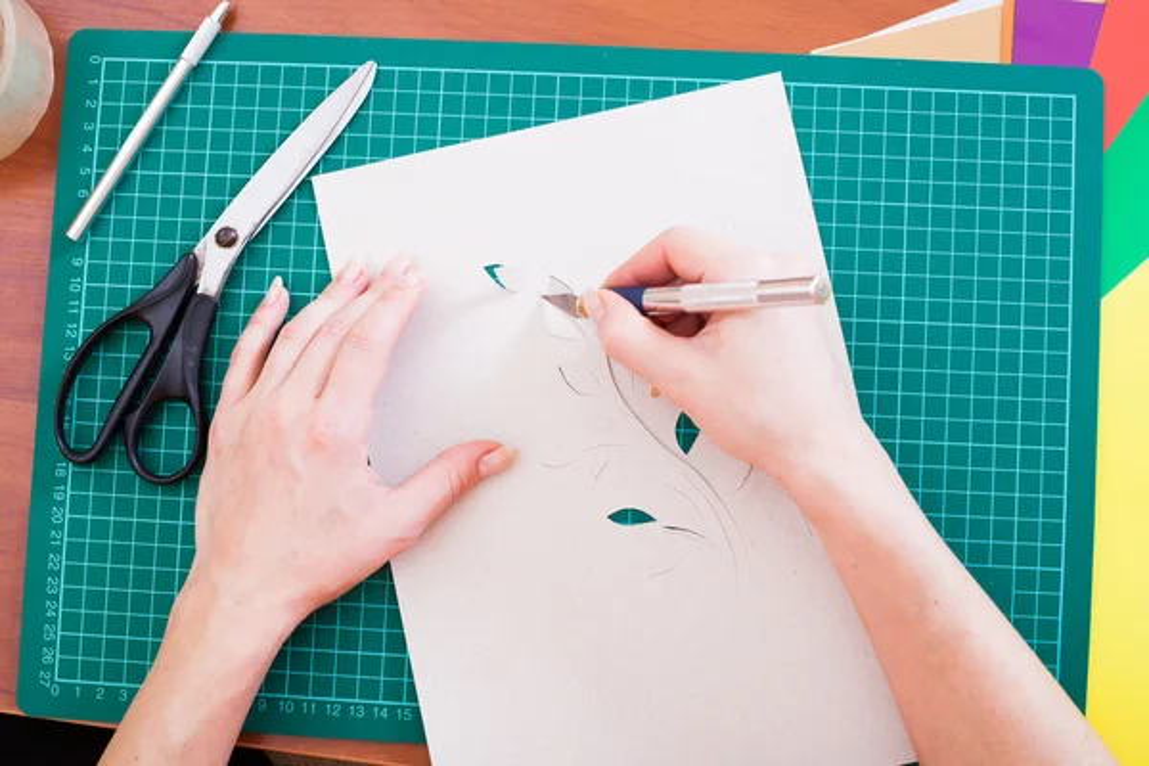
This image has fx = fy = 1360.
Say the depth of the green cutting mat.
~58.3 cm

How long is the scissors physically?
~20.8 cm

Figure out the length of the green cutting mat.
~45.6 cm

